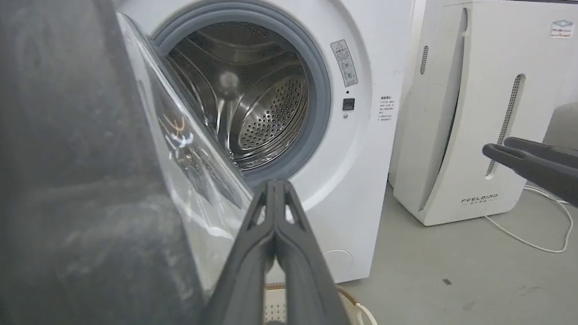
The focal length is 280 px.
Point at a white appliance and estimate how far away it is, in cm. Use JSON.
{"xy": [500, 18], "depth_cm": 64.8}
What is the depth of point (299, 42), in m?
0.455
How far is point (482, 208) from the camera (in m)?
0.939
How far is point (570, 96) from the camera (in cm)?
112.5
